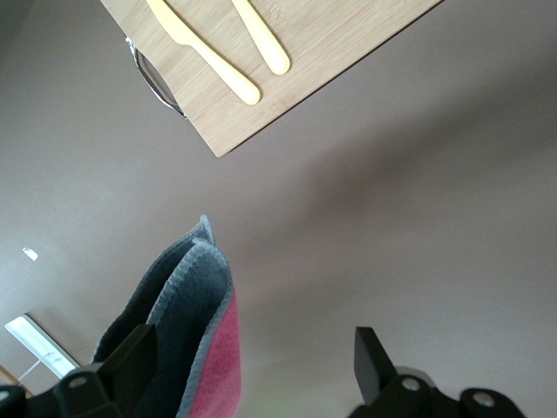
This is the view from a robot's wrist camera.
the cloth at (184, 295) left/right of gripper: Left.
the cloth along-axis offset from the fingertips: 0.02 metres.
